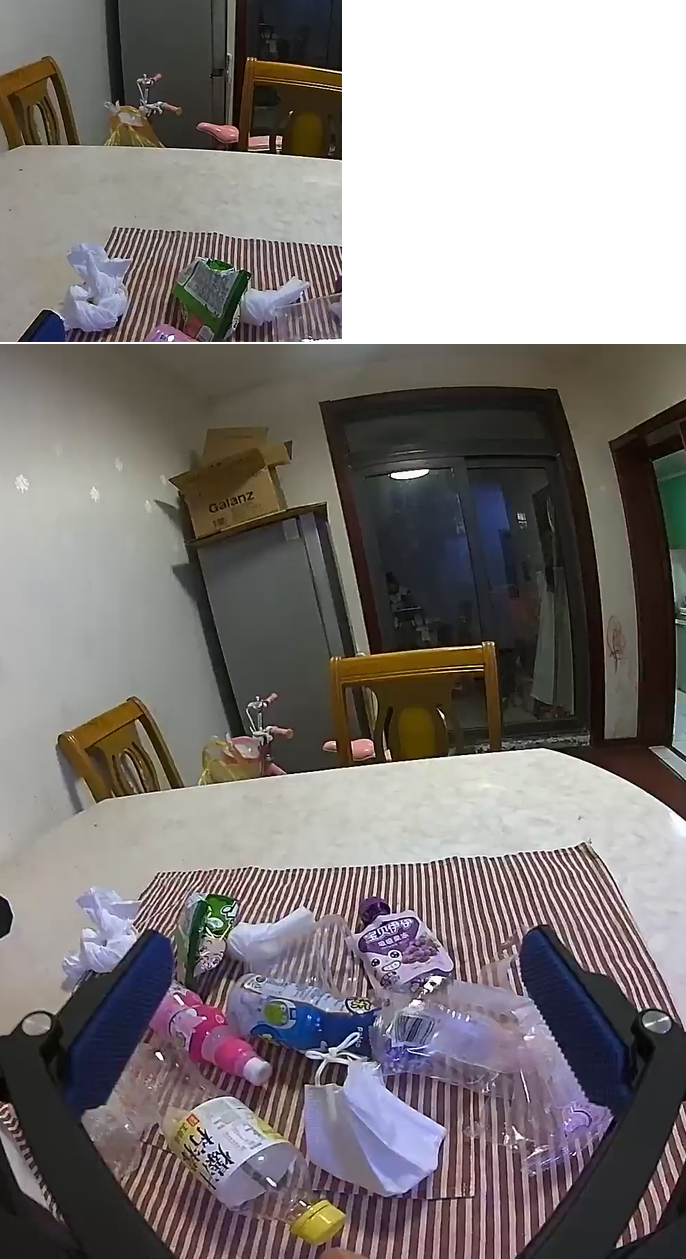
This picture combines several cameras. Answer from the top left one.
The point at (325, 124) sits 95 cm from the camera.
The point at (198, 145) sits 202 cm from the camera.
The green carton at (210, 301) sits 34 cm from the camera.
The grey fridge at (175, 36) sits 181 cm from the camera.
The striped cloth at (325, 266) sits 45 cm from the camera.
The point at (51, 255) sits 51 cm from the camera.
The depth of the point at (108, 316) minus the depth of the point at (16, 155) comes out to -51 cm.
